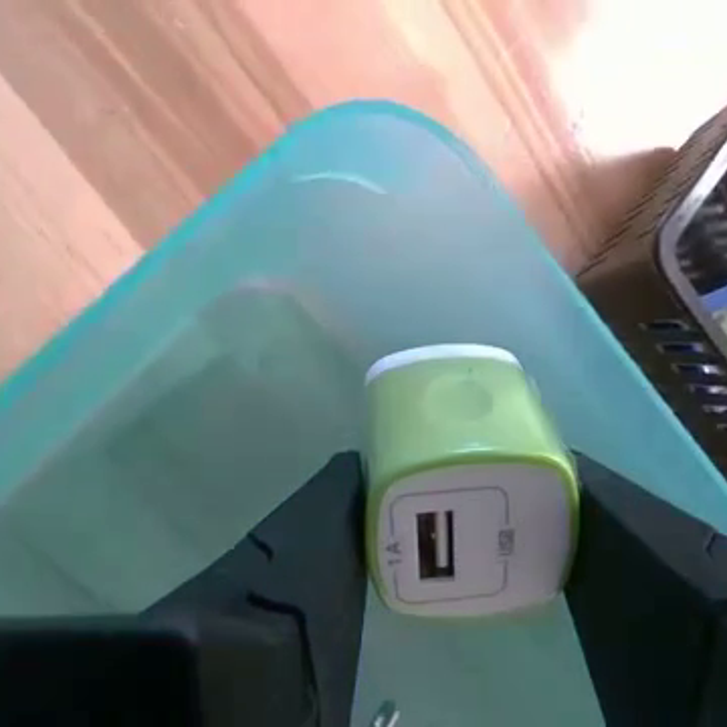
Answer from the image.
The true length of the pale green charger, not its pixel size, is 4.1 centimetres.
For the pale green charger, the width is 2.8 centimetres.
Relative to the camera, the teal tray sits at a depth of 13.5 centimetres.
